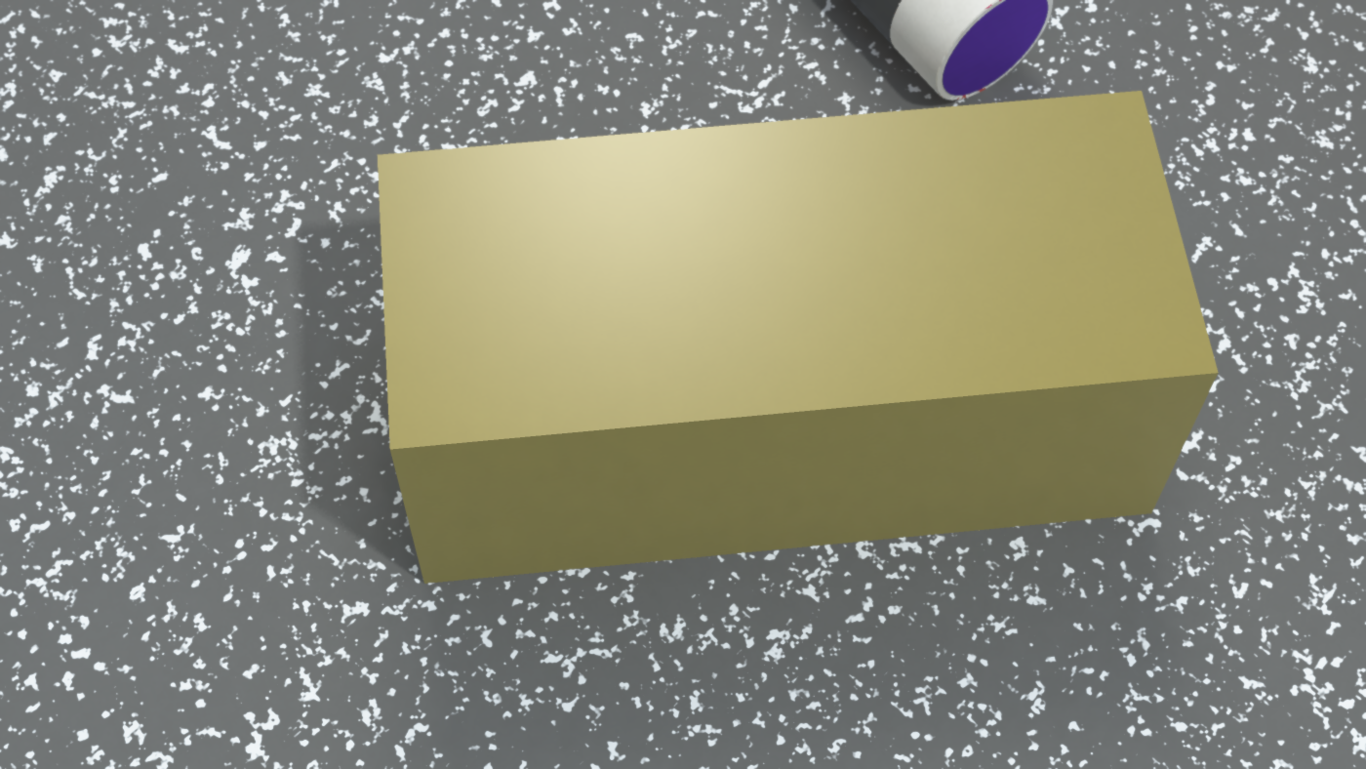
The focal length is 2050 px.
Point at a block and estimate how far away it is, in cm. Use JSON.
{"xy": [784, 334], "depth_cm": 29.1}
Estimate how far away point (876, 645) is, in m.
0.32
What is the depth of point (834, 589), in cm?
32.2
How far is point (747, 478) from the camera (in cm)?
30.2
